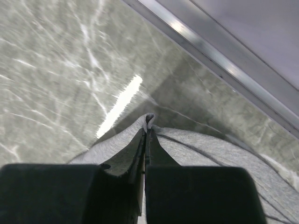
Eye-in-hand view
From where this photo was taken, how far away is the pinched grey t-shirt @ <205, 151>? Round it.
Looking through the camera, the pinched grey t-shirt @ <205, 151> is about 8 in away.
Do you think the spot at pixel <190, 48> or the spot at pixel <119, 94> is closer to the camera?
The nearer to the camera, of the spot at pixel <190, 48> and the spot at pixel <119, 94>, is the spot at pixel <190, 48>.
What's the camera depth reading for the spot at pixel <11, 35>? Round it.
From the viewpoint of this photo, the spot at pixel <11, 35> is 7 in away.
